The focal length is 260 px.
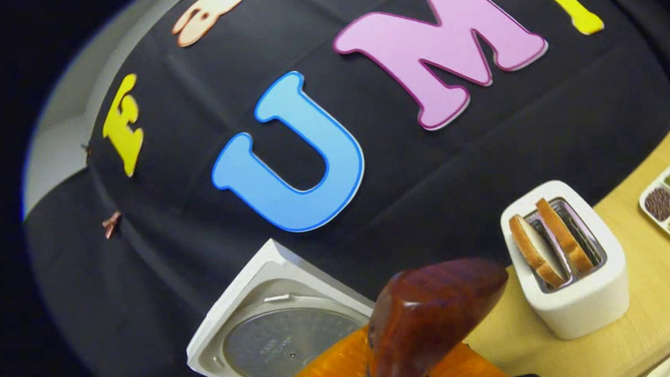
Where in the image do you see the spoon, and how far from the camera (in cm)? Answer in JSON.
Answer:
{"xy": [431, 314], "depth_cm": 5.2}

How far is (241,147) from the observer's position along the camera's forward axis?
0.498 m

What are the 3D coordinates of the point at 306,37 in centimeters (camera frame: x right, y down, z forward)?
(-7.7, -33.6, 40.8)

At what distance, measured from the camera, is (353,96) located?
1.404ft

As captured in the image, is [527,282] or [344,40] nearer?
[527,282]

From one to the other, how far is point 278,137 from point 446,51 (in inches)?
14.47

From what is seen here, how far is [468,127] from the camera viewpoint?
0.395 meters

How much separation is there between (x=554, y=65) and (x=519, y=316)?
22.47 inches

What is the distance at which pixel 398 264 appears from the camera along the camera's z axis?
51.0 centimetres

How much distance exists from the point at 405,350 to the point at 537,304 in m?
0.231

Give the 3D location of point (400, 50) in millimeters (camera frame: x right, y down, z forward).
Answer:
(99, -290, 380)

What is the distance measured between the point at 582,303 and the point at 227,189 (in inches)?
25.61

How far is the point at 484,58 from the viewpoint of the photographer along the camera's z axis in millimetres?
344

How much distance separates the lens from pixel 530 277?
202mm

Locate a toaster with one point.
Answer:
(568, 268)

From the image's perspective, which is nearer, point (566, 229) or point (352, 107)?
point (566, 229)

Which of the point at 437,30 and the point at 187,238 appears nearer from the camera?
the point at 437,30

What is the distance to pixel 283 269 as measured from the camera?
0.194 metres

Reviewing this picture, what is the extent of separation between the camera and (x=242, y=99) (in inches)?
18.66
